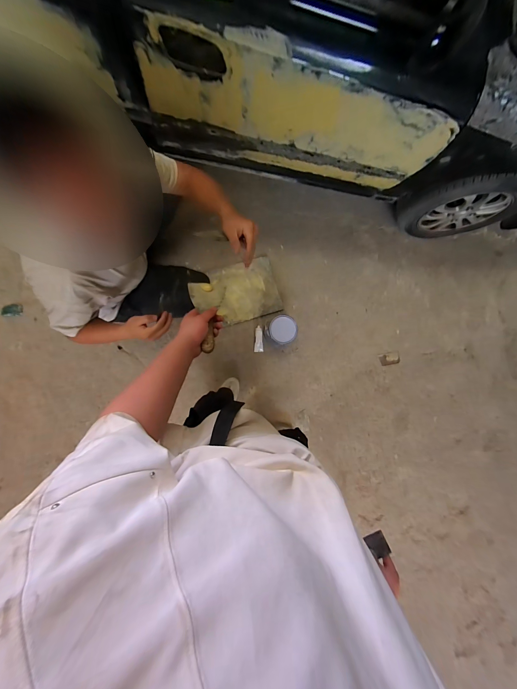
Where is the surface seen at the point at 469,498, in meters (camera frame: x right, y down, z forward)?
(1.332, 0.977, 1.682)

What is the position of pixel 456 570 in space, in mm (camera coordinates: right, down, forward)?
(1220, 1397, 1640)

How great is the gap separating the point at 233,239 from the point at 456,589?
7.839ft

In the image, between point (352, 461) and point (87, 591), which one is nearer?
point (87, 591)

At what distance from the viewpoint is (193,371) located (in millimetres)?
1500

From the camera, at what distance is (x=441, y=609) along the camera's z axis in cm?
160.0

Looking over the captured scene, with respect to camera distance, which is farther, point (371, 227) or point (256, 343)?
point (371, 227)

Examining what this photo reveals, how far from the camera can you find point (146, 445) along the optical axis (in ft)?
0.935

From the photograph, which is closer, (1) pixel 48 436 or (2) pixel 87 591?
(2) pixel 87 591

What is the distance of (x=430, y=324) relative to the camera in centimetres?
175.1

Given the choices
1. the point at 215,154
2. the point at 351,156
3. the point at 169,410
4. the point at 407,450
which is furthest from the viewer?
the point at 407,450

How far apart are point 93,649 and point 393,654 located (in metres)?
0.242

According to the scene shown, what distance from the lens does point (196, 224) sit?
141.2 centimetres

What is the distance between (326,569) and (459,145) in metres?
1.423

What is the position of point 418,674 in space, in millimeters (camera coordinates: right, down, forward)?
(131, 270, 218)

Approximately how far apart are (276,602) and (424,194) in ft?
5.704

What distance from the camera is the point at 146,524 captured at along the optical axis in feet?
0.626

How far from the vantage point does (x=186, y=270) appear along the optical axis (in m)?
1.154

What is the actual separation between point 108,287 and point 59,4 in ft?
2.536

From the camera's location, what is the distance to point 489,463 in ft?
5.613

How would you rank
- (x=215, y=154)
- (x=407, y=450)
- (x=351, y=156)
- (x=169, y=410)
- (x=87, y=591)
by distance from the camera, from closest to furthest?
(x=87, y=591) < (x=169, y=410) < (x=351, y=156) < (x=215, y=154) < (x=407, y=450)

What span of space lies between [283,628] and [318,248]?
1725 mm

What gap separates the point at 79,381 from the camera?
4.674 ft
